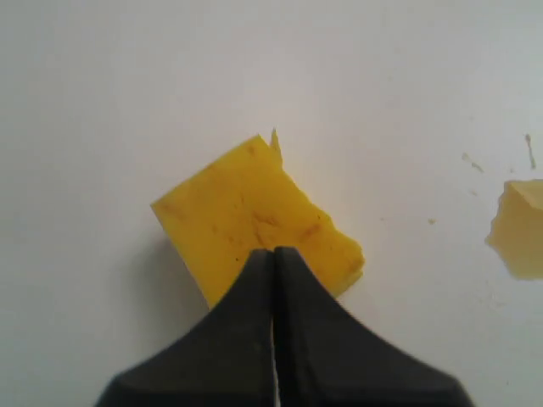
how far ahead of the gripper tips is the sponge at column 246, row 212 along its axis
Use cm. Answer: approx. 15.8 cm
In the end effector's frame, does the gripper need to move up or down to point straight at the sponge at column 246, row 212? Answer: down
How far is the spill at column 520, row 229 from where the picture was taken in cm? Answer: approx. 31.0 cm
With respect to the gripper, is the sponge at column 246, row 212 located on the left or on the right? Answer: left
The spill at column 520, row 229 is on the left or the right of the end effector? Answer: right
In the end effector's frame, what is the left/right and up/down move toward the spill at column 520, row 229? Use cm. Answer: right by 18.2 cm, down by 6.8 cm
